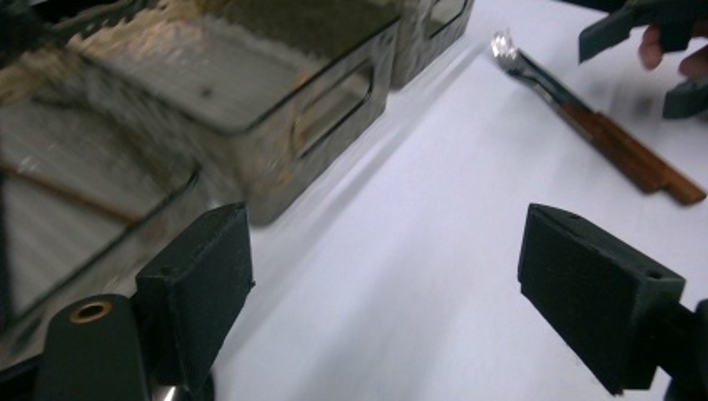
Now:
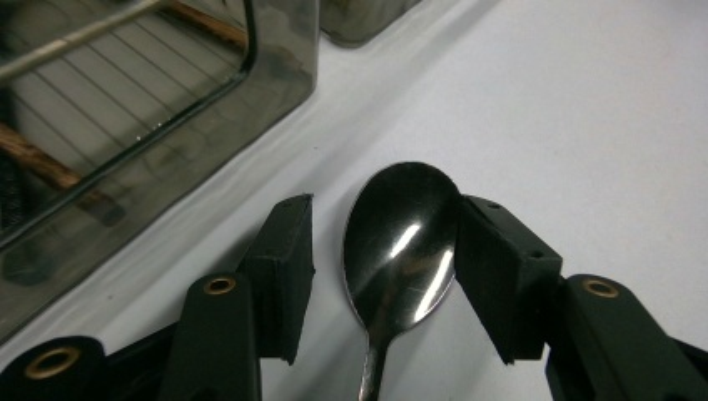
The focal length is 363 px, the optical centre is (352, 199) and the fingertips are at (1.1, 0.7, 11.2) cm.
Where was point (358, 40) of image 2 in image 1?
[266, 223]
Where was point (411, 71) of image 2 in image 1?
[307, 241]
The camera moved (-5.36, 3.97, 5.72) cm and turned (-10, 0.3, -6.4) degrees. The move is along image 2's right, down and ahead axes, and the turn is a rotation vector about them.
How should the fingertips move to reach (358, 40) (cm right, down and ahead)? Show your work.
Match in image 1: (266, 223)
Lens distortion: small
With the camera's turn undone = (266, 223) rotated by (10, -0.3, 6.4) degrees = (265, 150)
Parallax in y = 150 - 40 = 110 px
Pixels from centre = 150 - 199 = -49 px
Depth = (focal length * move down - pixels from centre * move ahead) / parallax = (363 * 3.97 - (-49) * 5.72) / 110 = (1441.11 - (-280.28)) / 110 = 1721.39 / 110 = 15.6 cm
Right of the camera = (x - centre x) * depth / focal length = (358 - 352) * 15.6 / 363 = 0.3 cm
Down from the camera = (y - centre y) * depth / focal length = (40 - 199) * 15.6 / 363 = -6.8 cm
Offset = (right, down, depth) - fingertips = (0.3, -6.8, 15.6) - (1.1, 0.7, 11.2) = (-0.8, -7.5, 4.4) cm
Between the fingers? no
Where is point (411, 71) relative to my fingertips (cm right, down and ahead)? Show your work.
Match in image 1: (307, 241)
Lens distortion: small
With the camera's turn undone = (307, 241) rotated by (10, -0.3, 6.4) degrees = (304, 172)
Parallax in x = 304 - 411 = -107 px
Pixels from centre = 304 - 352 = -48 px
Depth = (focal length * move right - pixels from centre * move ahead) / parallax = (363 * (-5.36) - (-48) * 5.72) / (-107) = (-1945.68 - (-274.56)) / (-107) = -1671.12 / (-107) = 15.6 cm
Right of the camera = (x - centre x) * depth / focal length = (411 - 352) * 15.6 / 363 = 2.5 cm
Down from the camera = (y - centre y) * depth / focal length = (71 - 199) * 15.6 / 363 = -5.5 cm
Offset = (right, down, depth) - fingertips = (2.5, -5.5, 15.6) - (1.1, 0.7, 11.2) = (1.4, -6.2, 4.4) cm
Between the fingers? no
